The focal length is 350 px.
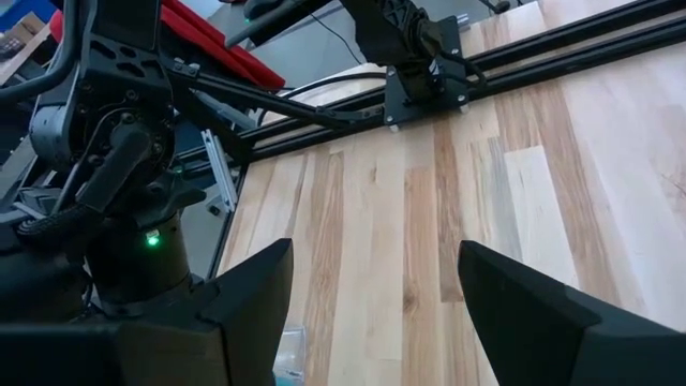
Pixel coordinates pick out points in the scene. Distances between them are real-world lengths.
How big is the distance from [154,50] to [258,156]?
0.463m

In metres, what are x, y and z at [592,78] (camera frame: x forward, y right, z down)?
(0.432, 0.312, -0.145)

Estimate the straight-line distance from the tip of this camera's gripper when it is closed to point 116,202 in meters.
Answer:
0.167

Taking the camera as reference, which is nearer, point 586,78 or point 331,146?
point 586,78

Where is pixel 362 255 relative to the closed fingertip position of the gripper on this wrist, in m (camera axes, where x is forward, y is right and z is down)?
(0.347, 0.015, 0.061)

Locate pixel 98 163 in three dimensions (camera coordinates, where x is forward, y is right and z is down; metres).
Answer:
(0.182, -0.130, -0.016)

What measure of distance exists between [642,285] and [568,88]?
0.256m

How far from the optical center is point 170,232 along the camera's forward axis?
0.227 meters

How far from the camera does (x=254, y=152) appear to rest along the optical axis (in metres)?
0.676

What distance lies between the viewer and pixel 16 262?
170 mm

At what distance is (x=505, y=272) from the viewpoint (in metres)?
0.080

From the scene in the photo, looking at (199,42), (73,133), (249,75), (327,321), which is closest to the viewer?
(73,133)

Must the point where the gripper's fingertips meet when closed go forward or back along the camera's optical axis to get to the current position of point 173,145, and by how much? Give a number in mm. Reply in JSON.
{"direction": "forward", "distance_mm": 110}

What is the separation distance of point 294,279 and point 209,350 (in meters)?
0.446

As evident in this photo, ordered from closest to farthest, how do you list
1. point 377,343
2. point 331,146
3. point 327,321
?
point 377,343, point 327,321, point 331,146

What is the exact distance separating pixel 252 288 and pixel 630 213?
1.308ft

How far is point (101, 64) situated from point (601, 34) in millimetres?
552

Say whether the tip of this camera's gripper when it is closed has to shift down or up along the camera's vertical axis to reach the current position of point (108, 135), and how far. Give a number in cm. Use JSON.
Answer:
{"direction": "up", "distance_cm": 5.0}

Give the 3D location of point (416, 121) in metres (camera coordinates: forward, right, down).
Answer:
(0.536, 0.112, -0.112)

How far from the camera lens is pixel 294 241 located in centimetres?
52.4

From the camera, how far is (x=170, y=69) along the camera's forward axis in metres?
0.509

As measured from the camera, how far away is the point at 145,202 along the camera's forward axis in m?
0.215

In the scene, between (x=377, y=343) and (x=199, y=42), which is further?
(x=199, y=42)

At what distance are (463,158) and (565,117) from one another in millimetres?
127

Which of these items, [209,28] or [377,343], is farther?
[209,28]

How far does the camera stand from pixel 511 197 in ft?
1.318

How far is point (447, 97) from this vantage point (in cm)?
49.7
